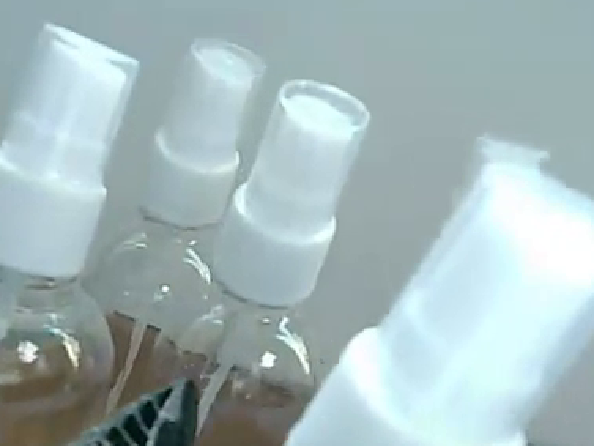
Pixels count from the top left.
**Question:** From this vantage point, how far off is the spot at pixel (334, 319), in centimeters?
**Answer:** 32.9 cm.

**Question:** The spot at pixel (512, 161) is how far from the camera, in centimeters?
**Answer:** 30.0 cm.

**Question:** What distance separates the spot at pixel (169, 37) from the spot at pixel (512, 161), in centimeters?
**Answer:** 15.1 cm.

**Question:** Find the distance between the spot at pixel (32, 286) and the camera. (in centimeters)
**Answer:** 12.7 cm.

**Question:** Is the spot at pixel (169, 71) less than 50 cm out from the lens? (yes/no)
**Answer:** Yes.

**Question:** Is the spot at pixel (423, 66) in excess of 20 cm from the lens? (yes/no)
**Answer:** Yes.

